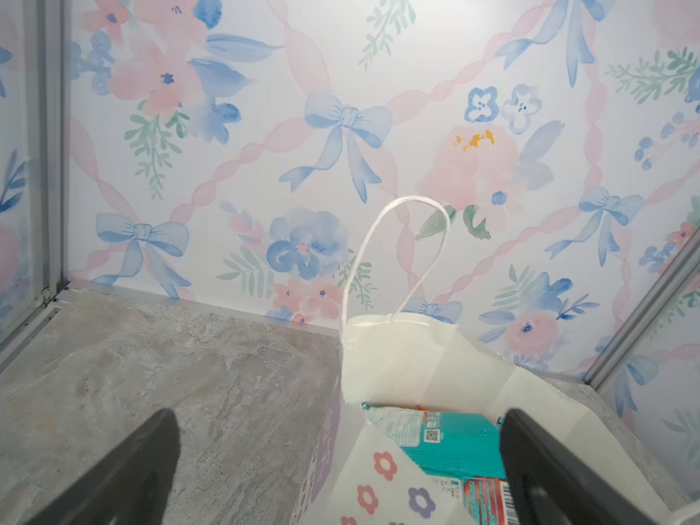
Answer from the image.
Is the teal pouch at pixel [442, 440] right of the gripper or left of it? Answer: right
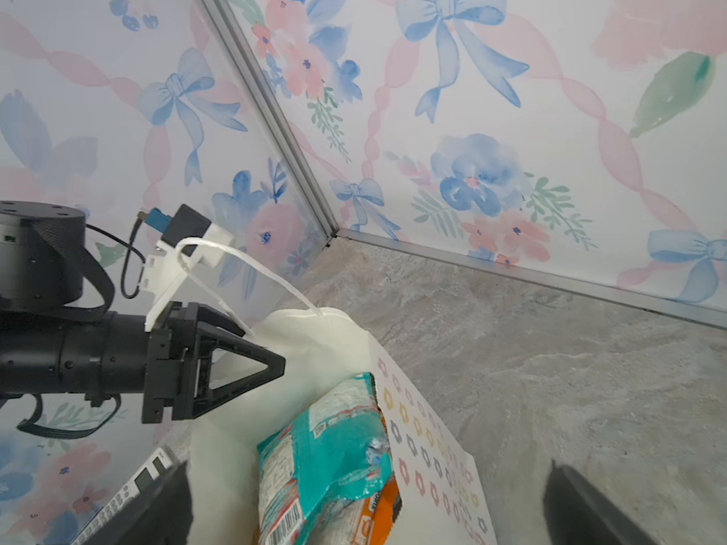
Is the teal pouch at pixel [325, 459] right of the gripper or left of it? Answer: left
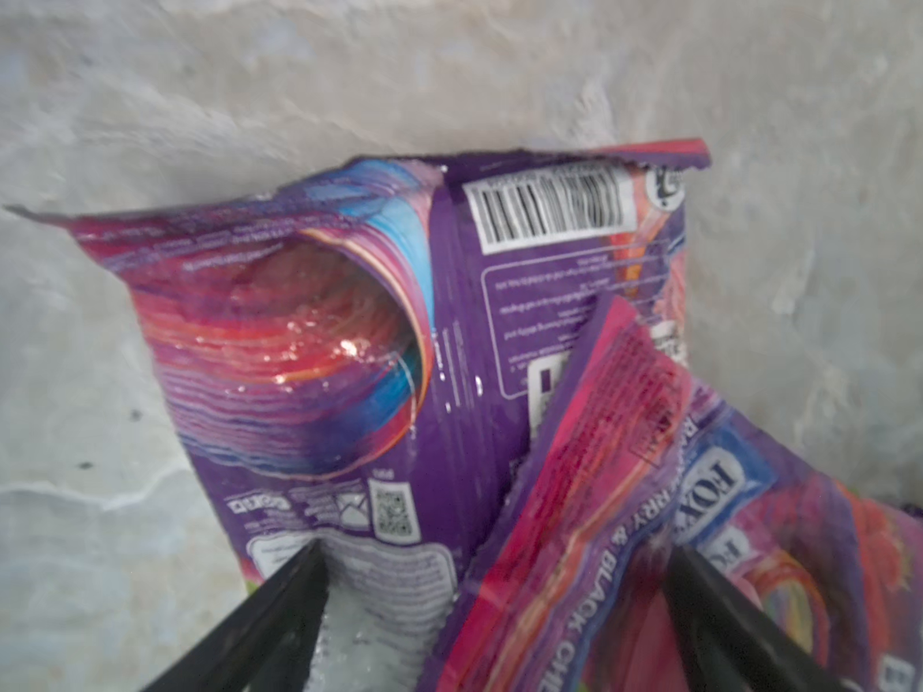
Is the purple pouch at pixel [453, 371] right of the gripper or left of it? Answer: left
